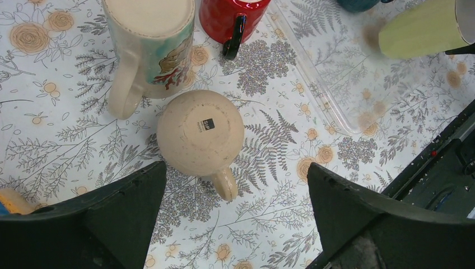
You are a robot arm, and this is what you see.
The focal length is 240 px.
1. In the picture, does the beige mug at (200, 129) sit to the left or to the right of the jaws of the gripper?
Left.
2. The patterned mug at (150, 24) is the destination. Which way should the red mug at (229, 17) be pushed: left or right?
Left.
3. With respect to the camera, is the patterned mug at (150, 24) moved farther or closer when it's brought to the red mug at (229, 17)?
Farther.
